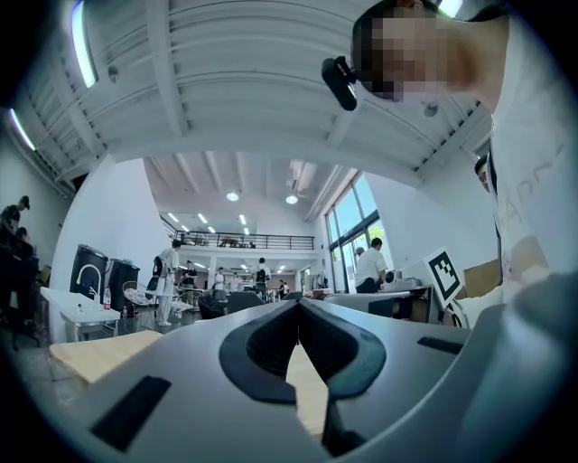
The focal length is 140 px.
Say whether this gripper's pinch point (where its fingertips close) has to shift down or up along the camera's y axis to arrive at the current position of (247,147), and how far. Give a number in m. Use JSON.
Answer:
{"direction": "up", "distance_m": 1.080}

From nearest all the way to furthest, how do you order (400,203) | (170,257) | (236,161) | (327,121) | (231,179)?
1. (327,121)
2. (170,257)
3. (400,203)
4. (236,161)
5. (231,179)

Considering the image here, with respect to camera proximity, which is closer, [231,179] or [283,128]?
[283,128]

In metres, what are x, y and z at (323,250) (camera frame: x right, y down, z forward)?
(1.542, 0.858, 6.558)

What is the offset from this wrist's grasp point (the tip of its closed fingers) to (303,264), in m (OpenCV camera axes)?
(0.603, 1.636, 6.962)

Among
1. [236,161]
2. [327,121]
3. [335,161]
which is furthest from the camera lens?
[236,161]

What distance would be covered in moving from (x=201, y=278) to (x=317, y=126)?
7455 millimetres

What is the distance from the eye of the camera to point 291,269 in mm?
6934

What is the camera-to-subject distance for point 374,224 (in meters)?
3.90

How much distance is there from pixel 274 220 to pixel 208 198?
151.57 inches

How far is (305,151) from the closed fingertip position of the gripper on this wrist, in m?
1.83

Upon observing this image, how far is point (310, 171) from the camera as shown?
5424 mm

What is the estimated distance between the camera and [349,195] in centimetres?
516.4

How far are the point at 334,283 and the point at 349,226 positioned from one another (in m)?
2.77

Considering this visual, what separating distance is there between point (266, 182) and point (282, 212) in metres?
1.87

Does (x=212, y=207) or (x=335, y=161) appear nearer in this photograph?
(x=335, y=161)

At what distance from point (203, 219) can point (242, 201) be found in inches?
93.18

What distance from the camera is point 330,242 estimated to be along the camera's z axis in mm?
6582

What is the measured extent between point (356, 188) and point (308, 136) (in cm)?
385.4

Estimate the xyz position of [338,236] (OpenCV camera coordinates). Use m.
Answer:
(2.072, 0.176, 5.976)

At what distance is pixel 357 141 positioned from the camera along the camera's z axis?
5.427 ft

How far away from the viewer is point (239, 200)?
6993 millimetres

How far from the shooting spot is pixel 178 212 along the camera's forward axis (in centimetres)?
610.2

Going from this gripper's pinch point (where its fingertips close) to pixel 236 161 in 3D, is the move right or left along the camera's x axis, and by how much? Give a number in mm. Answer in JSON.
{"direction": "left", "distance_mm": 2436}

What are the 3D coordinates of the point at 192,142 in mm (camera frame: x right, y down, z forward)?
(-1191, -1081, 1241)

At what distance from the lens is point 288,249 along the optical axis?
6746 millimetres

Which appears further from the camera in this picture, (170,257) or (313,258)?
(313,258)
